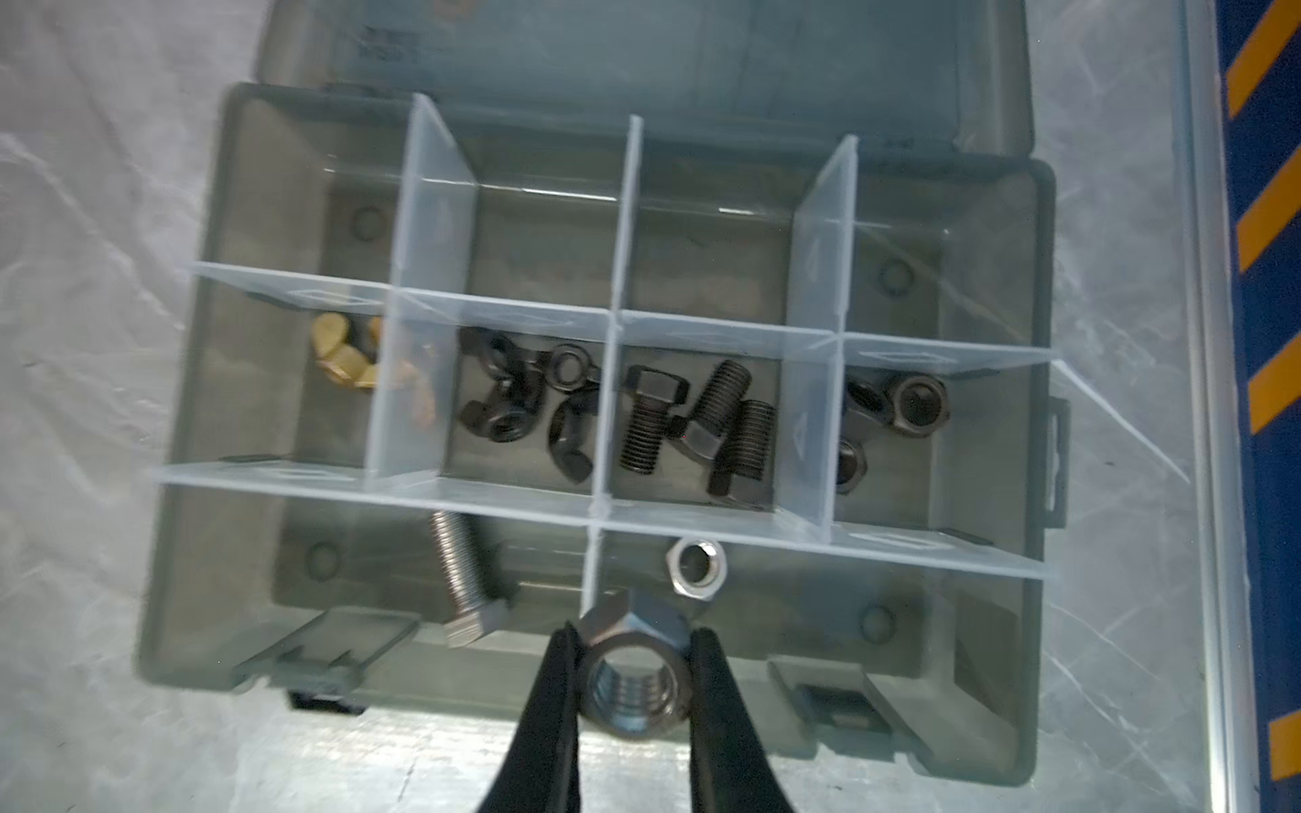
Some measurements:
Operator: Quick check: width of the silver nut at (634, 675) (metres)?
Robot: About 0.019 meters.
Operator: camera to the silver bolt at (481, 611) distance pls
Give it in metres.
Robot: I'd estimate 0.174 meters.
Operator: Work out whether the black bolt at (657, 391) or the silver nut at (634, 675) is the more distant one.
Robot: The black bolt is the farther one.
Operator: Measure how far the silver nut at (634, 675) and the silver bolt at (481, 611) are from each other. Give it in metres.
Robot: It's about 0.117 meters.
